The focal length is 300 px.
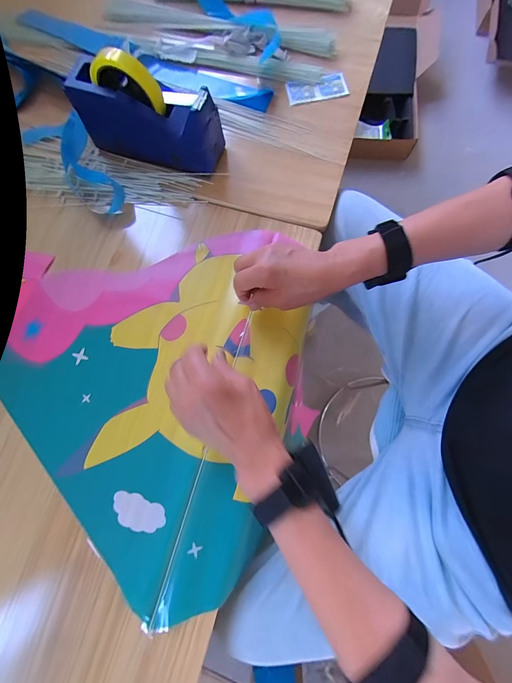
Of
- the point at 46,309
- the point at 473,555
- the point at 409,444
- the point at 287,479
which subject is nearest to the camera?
the point at 287,479

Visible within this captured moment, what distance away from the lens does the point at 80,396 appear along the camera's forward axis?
402 millimetres

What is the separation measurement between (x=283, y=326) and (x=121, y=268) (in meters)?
0.27

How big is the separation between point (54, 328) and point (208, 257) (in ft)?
0.80

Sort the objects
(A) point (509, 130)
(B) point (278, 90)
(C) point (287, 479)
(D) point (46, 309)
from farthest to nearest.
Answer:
(A) point (509, 130)
(B) point (278, 90)
(D) point (46, 309)
(C) point (287, 479)

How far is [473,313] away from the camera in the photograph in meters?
0.39

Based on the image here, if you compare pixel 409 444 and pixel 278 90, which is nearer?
pixel 409 444

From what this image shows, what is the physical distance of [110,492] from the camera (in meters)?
0.38

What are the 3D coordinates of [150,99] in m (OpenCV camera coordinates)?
(-0.139, -0.320, 0.393)

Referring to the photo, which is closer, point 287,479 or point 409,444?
point 287,479

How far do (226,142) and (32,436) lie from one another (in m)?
0.52

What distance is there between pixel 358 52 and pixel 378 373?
745 millimetres

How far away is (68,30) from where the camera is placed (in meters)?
0.53

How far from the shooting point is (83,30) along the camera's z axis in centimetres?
52.8

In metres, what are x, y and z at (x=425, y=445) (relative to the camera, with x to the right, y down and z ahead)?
(0.212, 0.131, 0.373)

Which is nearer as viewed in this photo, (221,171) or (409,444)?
(409,444)

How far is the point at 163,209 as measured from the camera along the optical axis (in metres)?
0.47

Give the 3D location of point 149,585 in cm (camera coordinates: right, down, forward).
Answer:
(-12.4, 28.2, 34.4)

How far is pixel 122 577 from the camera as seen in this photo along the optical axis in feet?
1.14

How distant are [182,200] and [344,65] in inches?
14.69

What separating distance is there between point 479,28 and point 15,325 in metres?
1.73

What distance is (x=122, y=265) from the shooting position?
454 millimetres

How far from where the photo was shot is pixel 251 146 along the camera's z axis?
0.48 m
